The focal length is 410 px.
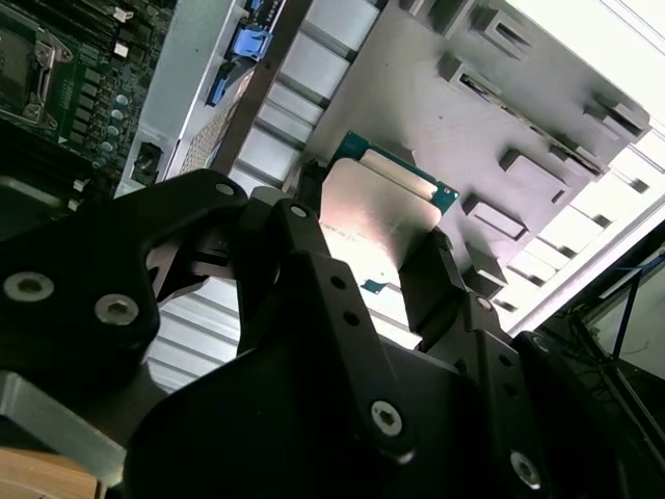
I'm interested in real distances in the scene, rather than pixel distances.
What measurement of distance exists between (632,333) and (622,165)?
4.271 feet

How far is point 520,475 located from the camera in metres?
0.065

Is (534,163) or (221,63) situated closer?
(221,63)

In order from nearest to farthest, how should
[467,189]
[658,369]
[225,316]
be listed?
[467,189] < [225,316] < [658,369]

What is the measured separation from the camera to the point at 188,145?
184mm

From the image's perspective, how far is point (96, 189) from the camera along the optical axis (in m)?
0.335

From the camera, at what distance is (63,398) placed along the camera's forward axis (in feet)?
0.193

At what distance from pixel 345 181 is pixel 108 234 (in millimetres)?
81

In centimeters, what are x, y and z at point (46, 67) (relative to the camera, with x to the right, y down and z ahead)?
(-20.1, -12.7, 28.6)

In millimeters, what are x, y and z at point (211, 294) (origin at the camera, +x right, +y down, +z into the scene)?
(-123, 48, 421)

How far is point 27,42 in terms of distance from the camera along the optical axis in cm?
27.8

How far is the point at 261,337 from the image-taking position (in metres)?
0.095

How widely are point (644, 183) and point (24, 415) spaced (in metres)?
0.430

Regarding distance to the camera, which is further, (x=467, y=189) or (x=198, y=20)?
(x=467, y=189)

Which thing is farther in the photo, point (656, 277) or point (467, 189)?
point (656, 277)

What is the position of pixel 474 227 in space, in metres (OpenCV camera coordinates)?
(0.127, -0.018, 0.365)

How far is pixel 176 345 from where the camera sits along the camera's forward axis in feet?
1.516

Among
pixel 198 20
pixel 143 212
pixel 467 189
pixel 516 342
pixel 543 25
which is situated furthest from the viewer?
pixel 467 189

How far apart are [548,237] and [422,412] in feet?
1.162

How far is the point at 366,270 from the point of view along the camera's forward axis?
0.512 feet

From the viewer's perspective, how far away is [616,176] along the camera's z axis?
0.342 m

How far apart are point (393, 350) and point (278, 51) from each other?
0.256 meters

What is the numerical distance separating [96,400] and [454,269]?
10.8cm
